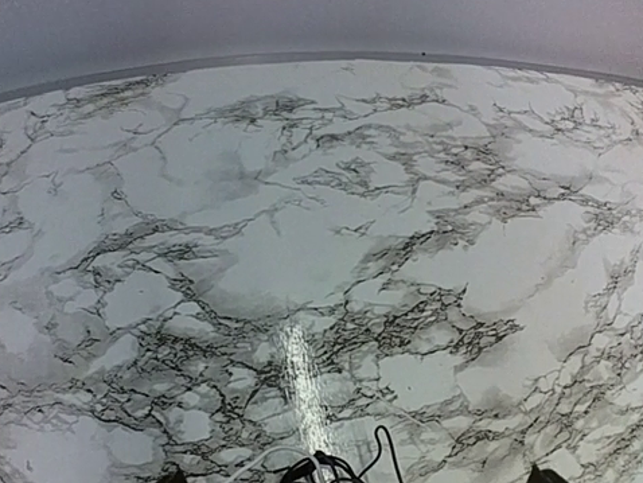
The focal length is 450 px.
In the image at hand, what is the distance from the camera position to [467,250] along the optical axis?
362mm

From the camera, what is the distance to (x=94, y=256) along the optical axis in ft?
1.038

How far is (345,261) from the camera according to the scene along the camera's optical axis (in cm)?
34.2

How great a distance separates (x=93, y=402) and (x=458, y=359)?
0.845 ft

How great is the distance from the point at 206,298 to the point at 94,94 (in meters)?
0.253

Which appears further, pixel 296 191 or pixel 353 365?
pixel 296 191

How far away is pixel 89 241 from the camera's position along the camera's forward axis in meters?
0.322

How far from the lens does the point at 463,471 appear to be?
0.270 metres

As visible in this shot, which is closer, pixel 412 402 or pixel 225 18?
pixel 412 402

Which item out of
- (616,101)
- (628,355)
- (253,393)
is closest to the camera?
(253,393)

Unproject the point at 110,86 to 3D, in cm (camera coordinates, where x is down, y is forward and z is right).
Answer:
(-15.6, 40.8, -21.2)

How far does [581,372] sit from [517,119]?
0.285 meters

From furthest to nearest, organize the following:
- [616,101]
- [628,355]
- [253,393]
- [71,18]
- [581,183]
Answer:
[616,101], [581,183], [71,18], [628,355], [253,393]

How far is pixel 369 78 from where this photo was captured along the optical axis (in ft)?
1.500

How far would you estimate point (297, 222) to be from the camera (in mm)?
354

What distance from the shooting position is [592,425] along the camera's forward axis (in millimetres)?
295

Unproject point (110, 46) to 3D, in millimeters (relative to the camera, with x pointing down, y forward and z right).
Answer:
(-202, 408, -219)

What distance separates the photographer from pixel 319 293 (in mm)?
325

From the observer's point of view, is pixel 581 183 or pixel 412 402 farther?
pixel 581 183

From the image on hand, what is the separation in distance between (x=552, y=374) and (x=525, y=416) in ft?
0.144

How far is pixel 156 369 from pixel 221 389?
1.81 inches

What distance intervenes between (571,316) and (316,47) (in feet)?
1.238

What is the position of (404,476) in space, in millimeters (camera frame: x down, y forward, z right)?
(153, 265, 52)
